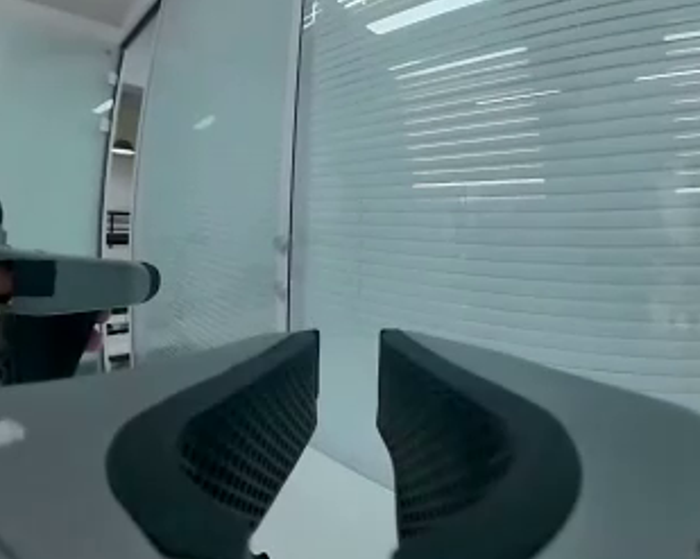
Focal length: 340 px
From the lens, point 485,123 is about 443 mm away.
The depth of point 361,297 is 626 mm.
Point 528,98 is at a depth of 397 mm.
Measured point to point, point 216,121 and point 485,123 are 873 mm apart.
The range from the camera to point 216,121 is 972 mm.
